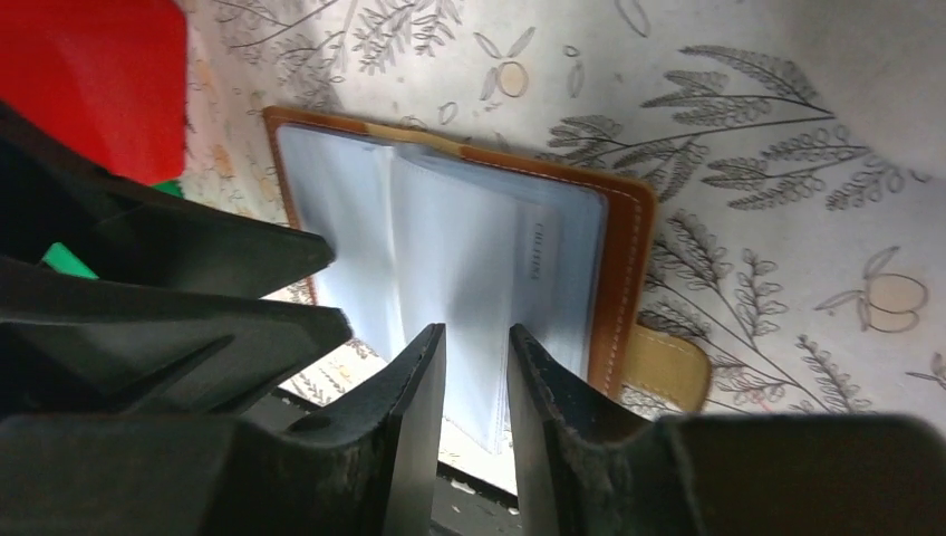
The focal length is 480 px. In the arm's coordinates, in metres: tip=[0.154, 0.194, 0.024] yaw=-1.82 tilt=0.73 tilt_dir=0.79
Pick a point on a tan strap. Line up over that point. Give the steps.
Tan strap: pixel (668, 369)
Going straight down, the gripper lands at: (495, 316)
Offset right in the image: about 0.053 m
Offset up in the image: about -0.001 m
Image right, in the arm's axes = (cos(yaw), sin(yaw)) = (cos(-1.82), sin(-1.82)) = (-0.247, -0.969)
Image up, in the arm's axes = (-sin(yaw), cos(yaw)) = (0.969, -0.247)
Move = offset right * image right + offset up * image up = 0.053 * (-0.247, -0.969) + (-0.001) * (0.969, -0.247) = (-0.014, -0.051) m
Goal = tip + move = (0.154, 0.194) + (-0.014, -0.051) = (0.140, 0.143) m
Distance to move = sqrt((-0.014)^2 + (-0.051)^2) = 0.053 m
Lined up before the move (within 0.02 m)? 0.053 >= 0.02, so no
